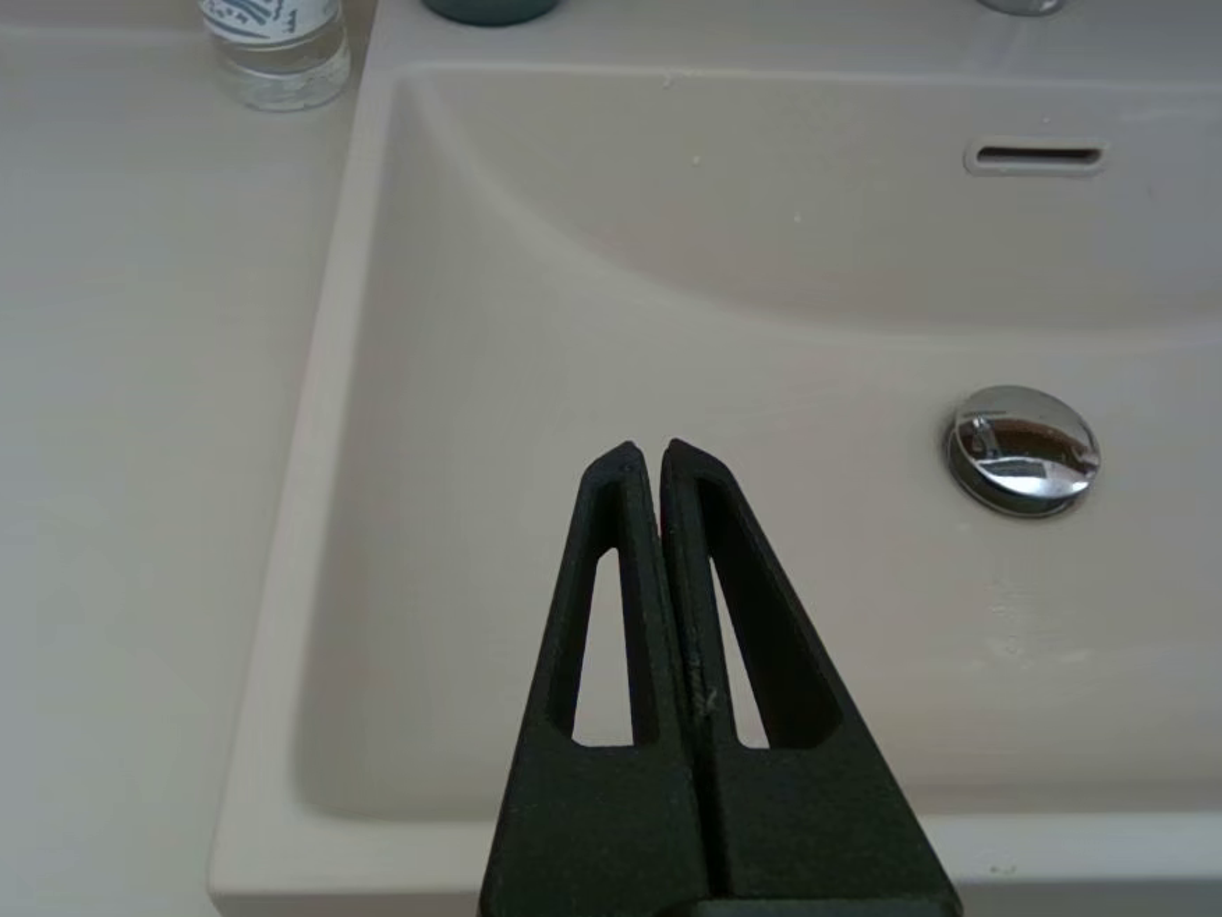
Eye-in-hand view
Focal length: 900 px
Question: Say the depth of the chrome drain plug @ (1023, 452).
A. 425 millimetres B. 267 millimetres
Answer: A

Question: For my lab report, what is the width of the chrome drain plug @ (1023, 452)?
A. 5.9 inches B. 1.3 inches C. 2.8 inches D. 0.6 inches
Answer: C

